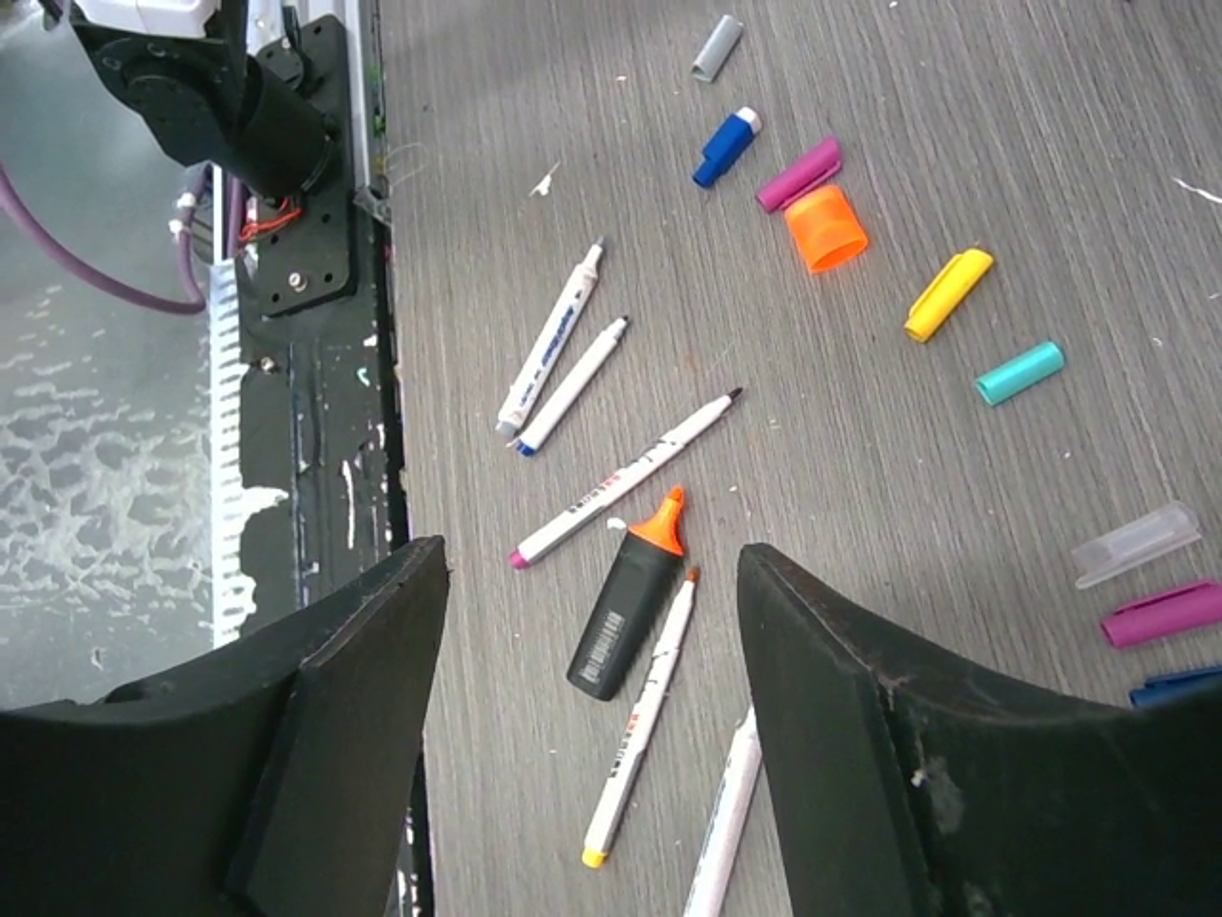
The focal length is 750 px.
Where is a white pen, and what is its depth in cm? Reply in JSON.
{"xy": [524, 392], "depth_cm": 37.6}
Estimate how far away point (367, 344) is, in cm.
42.9
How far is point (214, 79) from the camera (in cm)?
36.3
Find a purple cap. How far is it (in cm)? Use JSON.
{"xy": [816, 167], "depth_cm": 33.8}
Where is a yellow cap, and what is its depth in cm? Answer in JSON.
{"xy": [965, 268], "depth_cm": 30.5}
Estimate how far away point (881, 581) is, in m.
0.30
